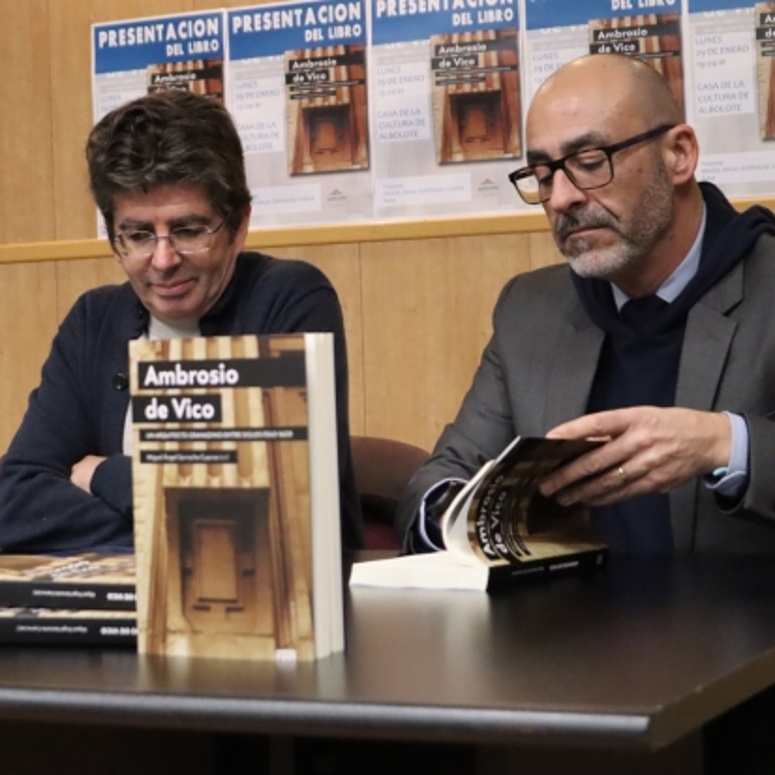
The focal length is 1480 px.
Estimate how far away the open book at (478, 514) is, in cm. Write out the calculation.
Edge pixels: (355, 564), (607, 553)
Physical span ≈ 30.1 cm
Span in pixels = √((607 − 355)² + (564 − 553)²) = 252 px
Depth = focal length × physical span ÷ span in pixels = 1480 × 30.1 ÷ 252 = 176.8 cm
